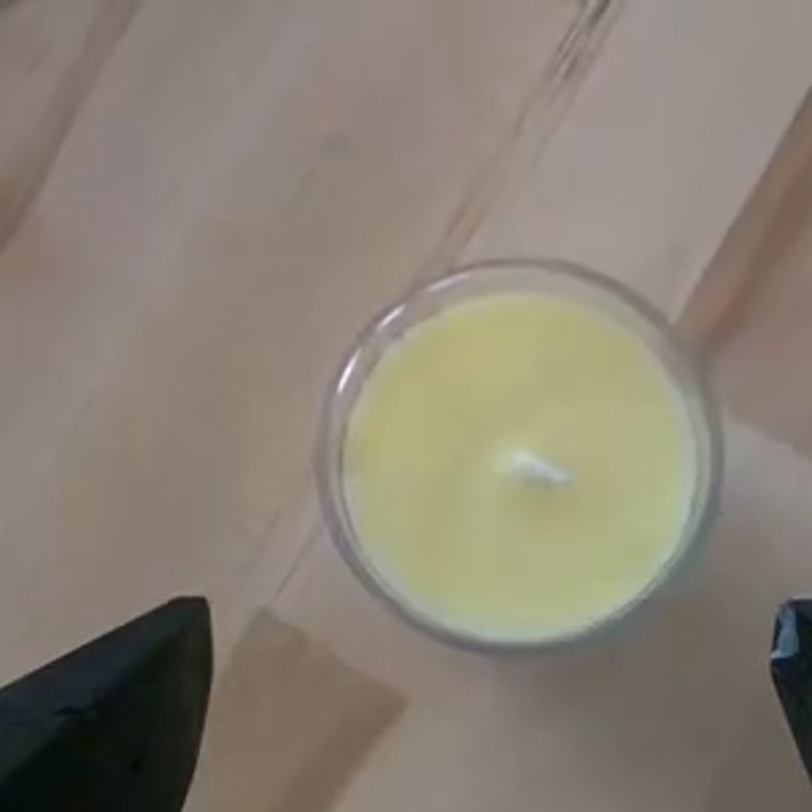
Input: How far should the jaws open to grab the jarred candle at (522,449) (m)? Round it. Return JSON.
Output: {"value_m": 0.05}
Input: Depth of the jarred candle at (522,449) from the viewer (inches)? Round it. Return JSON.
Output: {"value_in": 5}
